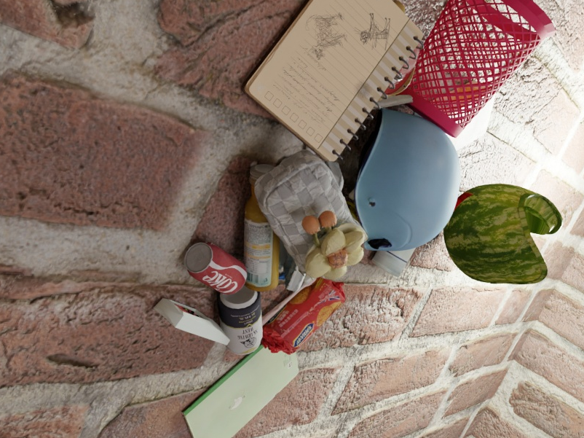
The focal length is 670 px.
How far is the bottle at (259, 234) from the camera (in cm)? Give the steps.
Opposite edges: (261, 163), (261, 291)
Physical size ~ 18.4 cm
Apparent size = 291 - 163 = 128 px
Distance = focal length * physical size / apparent size = 670 * 18.4 / 128 = 96.3 cm
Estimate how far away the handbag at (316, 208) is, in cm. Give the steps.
Opposite edges: (286, 157), (338, 282)
Physical size ~ 18.2 cm
Apparent size = sqrt((338 - 286)**2 + (282 - 157)**2) = 135 px
Distance = focal length * physical size / apparent size = 670 * 18.2 / 135 = 90.3 cm
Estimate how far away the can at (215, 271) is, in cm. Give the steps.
Opposite edges: (186, 251), (244, 284)
Physical size ~ 9.4 cm
Apparent size = sqrt((244 - 186)**2 + (284 - 251)**2) = 67 px
Distance = focal length * physical size / apparent size = 670 * 9.4 / 67 = 94.0 cm
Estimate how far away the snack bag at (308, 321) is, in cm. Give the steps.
Opposite edges: (341, 282), (271, 352)
Physical size ~ 17.3 cm
Apparent size = sqrt((341 - 271)**2 + (352 - 282)**2) = 99 px
Distance = focal length * physical size / apparent size = 670 * 17.3 / 99 = 117.1 cm
